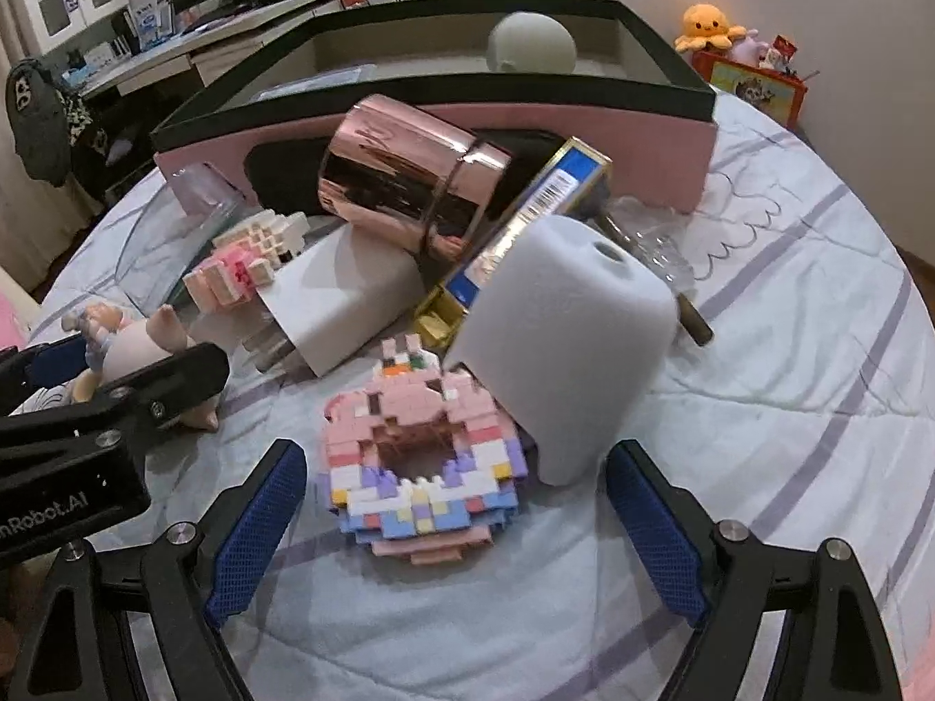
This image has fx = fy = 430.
Operator: Planning a pinch grasp: is the white foam cylinder at x=572, y=336 narrower than the 3 inches finger gap? True or false?
Robot: true
Operator: Camera distance of the white box at x=338, y=295? Reply in plain English.
Robot: The depth is 5.3 inches.
Operator: What is the Euclidean distance between the white box at x=338, y=295 and the rose-gold cylinder at x=414, y=185? Reply in plain English.
Robot: That's roughly 1.7 inches.
Operator: camera to the white foam cylinder at x=572, y=336 distance pls
Reply in plain English.
Robot: The white foam cylinder at x=572, y=336 sits about 3.5 inches away.
